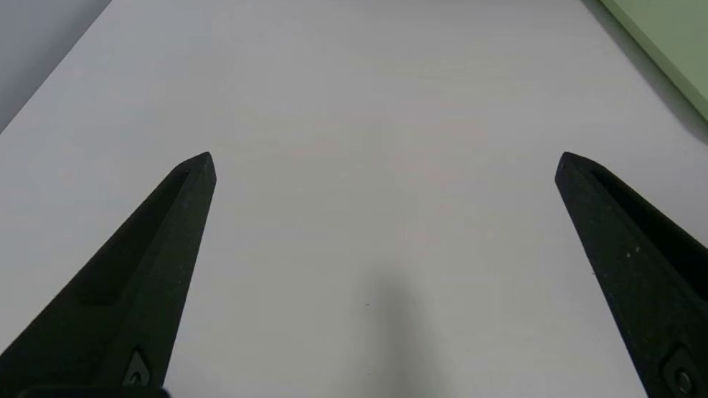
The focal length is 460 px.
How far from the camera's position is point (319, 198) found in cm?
24.0

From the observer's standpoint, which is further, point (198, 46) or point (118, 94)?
point (198, 46)

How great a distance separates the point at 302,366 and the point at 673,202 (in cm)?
19.5

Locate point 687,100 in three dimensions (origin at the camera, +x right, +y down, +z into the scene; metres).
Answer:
(0.207, -0.061, 0.284)

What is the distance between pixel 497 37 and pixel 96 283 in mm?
337

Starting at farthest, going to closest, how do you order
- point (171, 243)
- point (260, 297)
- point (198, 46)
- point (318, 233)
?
1. point (198, 46)
2. point (318, 233)
3. point (260, 297)
4. point (171, 243)

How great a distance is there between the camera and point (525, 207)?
0.231m

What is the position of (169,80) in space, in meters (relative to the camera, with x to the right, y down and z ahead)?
(-0.131, -0.084, 0.322)

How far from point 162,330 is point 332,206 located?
15.4 centimetres

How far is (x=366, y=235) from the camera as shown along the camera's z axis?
0.222 metres

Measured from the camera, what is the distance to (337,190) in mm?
244

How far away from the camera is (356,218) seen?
0.230m

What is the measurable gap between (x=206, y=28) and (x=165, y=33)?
0.109ft

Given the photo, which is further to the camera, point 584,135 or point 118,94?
point 118,94

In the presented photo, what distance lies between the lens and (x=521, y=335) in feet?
0.611

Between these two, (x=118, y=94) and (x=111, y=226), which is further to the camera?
(x=118, y=94)

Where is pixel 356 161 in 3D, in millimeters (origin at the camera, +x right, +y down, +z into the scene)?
(1, -21, 258)

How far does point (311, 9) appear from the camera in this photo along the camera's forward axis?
0.389m

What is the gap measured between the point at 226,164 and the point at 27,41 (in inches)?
8.65

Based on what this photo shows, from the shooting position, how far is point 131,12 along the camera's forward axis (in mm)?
401

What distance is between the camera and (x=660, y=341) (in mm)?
83

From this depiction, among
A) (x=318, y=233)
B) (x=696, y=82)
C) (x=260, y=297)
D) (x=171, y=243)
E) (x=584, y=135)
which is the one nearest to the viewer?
(x=171, y=243)
